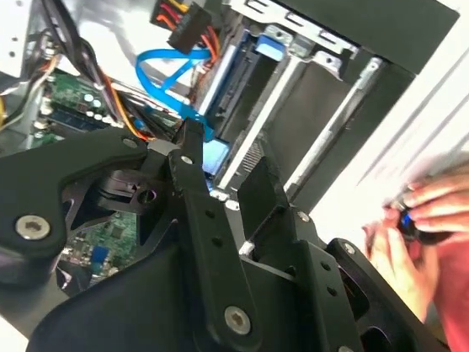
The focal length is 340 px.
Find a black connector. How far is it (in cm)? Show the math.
Pixel: (193, 24)
Opposite edges: (177, 49), (204, 9)
Apparent span = sqrt((204 - 177)^2 + (49 - 9)^2) = 48 px
Actual span ≈ 2.4 cm
Depth = focal length * actual span / apparent span = 340 * 2.4 / 48 = 17.0 cm
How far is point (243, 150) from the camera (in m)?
0.243
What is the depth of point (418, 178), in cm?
44.0
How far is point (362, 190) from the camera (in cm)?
45.1
